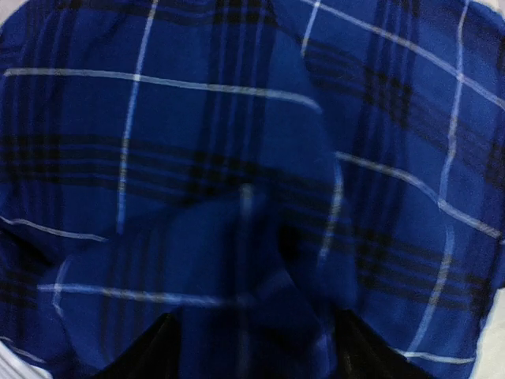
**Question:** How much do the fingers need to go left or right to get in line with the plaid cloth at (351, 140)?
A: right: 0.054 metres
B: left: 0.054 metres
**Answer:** A: right: 0.054 metres

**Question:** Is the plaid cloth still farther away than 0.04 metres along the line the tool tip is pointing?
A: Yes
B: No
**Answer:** A: Yes

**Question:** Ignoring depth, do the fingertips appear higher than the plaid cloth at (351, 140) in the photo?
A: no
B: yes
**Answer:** A: no

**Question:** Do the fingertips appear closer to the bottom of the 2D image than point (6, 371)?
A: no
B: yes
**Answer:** A: no

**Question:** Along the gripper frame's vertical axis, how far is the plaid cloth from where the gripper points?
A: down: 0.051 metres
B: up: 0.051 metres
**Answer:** B: up: 0.051 metres

